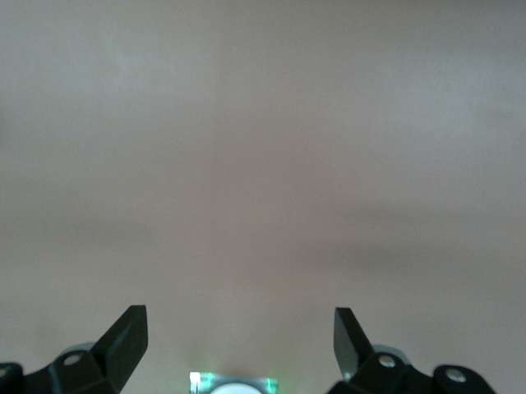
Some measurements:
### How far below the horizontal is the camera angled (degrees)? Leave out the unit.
77

